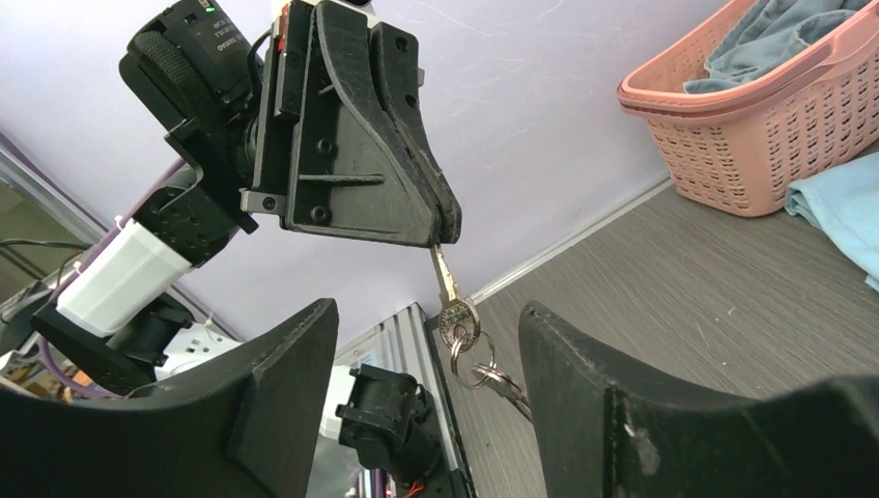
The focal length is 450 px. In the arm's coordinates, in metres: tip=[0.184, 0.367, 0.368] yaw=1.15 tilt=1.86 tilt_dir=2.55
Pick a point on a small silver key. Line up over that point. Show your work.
Small silver key: at (459, 319)
Where the gripper would land: below the picture
Offset right in the picture ≈ 0.010 m
Offset up in the picture ≈ -0.005 m (measured in the arm's xy plane; from this camera angle, the point appears above the landing spot)
Picture right, in the arm's axes = (cos(yaw), sin(yaw)) = (cos(1.15), sin(1.15)) = (0.408, 0.913)
Picture up, in the arm's axes = (-sin(yaw), cos(yaw)) = (-0.913, 0.408)
Move = offset right × picture right + offset up × picture up = 0.010 × (0.408, 0.913) + (-0.005) × (-0.913, 0.408) = (0.009, 0.007) m
New position = tip + move = (0.184, 0.367) + (0.009, 0.007) = (0.193, 0.374) m
Length of the move = √(0.009² + 0.007²) = 0.011 m
Lined up before the move (within 0.02 m)? 0.011 < 0.02, so yes
